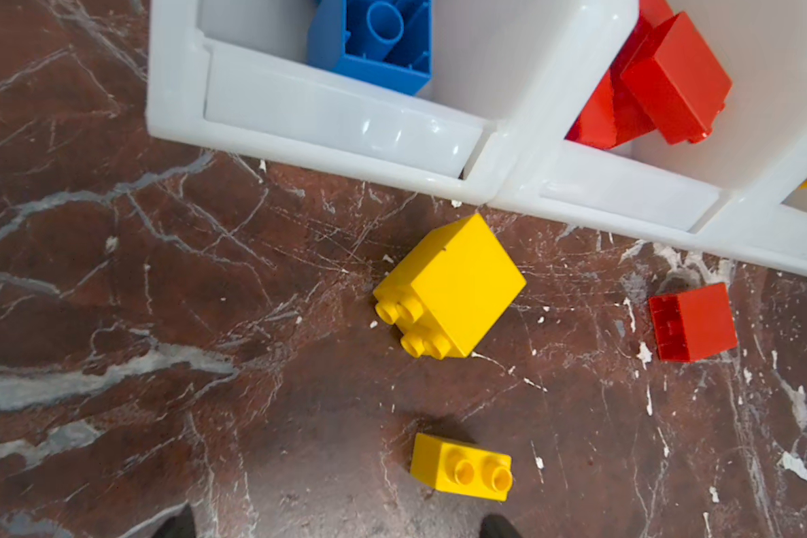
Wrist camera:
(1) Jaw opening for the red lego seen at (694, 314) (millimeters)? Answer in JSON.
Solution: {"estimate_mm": 41}
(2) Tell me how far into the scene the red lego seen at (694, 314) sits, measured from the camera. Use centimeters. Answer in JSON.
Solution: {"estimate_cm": 22.6}
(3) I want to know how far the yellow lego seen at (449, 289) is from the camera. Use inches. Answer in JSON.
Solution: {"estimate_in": 6.3}
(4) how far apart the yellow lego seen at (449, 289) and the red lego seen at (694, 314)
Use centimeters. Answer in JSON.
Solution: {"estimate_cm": 15.3}
